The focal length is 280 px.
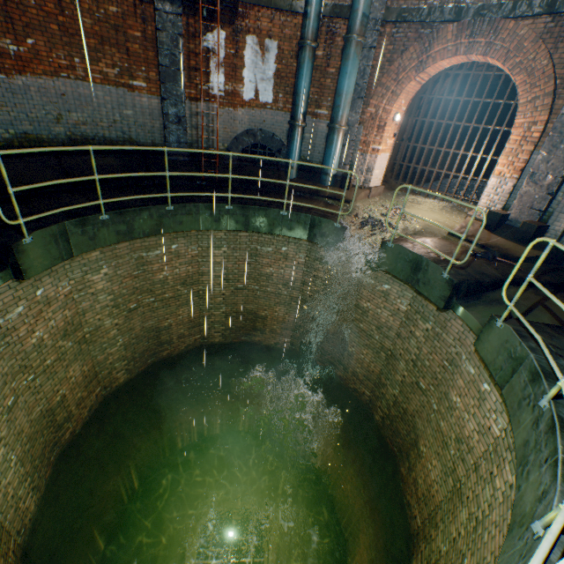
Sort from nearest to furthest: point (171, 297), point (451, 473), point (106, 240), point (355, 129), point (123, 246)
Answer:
point (451, 473) → point (106, 240) → point (123, 246) → point (171, 297) → point (355, 129)

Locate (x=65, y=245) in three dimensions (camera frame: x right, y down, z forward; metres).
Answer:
(-3.97, -0.67, 5.17)

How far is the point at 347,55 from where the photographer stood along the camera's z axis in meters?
7.88

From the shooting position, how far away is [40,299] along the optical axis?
5.20 metres

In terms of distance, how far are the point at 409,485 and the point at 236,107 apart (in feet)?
37.5

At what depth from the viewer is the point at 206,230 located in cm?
773

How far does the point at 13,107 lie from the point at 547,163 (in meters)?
12.2

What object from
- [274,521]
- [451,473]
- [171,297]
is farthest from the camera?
[274,521]

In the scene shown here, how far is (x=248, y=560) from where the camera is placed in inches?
382

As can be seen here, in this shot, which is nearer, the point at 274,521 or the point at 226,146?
the point at 226,146

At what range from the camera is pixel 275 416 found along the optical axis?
1212 centimetres

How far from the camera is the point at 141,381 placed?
8703mm

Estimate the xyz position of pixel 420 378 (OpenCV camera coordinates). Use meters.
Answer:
(3.13, 2.17, 6.35)

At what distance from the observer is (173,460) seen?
37.6 ft

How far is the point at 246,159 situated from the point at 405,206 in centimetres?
606

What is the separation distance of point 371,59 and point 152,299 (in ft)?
30.2

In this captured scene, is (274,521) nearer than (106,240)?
No

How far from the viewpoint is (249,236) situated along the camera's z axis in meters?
8.15

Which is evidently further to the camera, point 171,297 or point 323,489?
point 323,489

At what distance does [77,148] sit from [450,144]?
19167mm

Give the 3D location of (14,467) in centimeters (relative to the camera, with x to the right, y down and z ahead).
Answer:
(-463, 321, 489)

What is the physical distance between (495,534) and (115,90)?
38.5 ft

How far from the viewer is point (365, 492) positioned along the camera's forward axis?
867 cm
